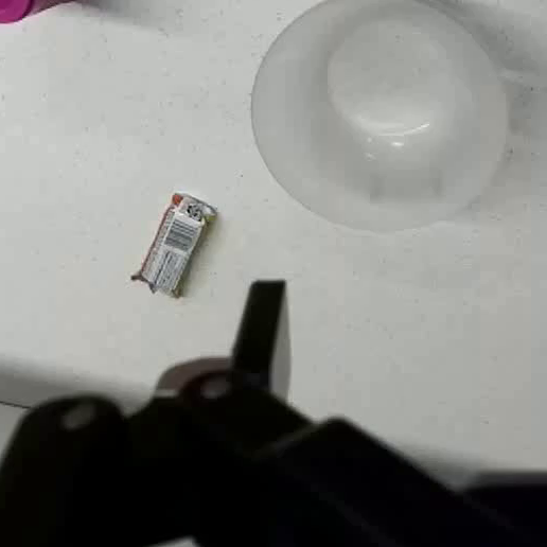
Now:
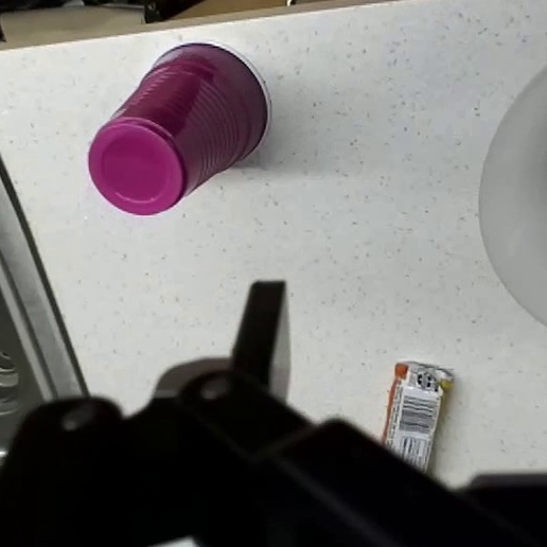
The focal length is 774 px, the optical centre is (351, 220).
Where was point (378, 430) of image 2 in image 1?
[148, 242]
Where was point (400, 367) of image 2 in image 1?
[176, 196]
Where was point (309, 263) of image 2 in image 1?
[122, 97]
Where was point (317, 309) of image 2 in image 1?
[121, 136]
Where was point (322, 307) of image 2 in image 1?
[126, 136]
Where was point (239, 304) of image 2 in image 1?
[56, 115]
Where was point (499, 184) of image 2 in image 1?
[271, 76]
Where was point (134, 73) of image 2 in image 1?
out of view
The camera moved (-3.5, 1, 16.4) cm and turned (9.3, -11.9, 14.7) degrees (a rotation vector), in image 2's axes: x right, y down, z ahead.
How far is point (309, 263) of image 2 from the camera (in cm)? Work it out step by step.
Match in image 1: (122, 97)
Lens distortion: small
Without the rotation = (122, 97) rotated by (-9.3, 11.9, -14.7) degrees = (282, 264)
Shift in x = 282 - 309 = -27 px
Pixels from centre = 282 - 351 = -69 px
Depth = (focal length * move right - pixels from centre * move ahead) / shift = (774 * (-3.5) - (-69) * 16.4) / (-27) = (-2709 - (-1131.6)) / (-27) = -1577.4 / (-27) = 58.4 cm
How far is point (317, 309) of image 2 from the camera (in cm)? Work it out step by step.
Match in image 1: (121, 136)
Lens distortion: small
Without the rotation = (121, 136) rotated by (-9.3, 11.9, -14.7) degrees = (289, 301)
Shift in x = 289 - 317 = -28 px
Pixels from centre = 289 - 351 = -62 px
Depth = (focal length * move right - pixels from centre * move ahead) / shift = (774 * (-3.5) - (-62) * 16.4) / (-28) = (-2709 - (-1016.8)) / (-28) = -1692.2 / (-28) = 60.4 cm
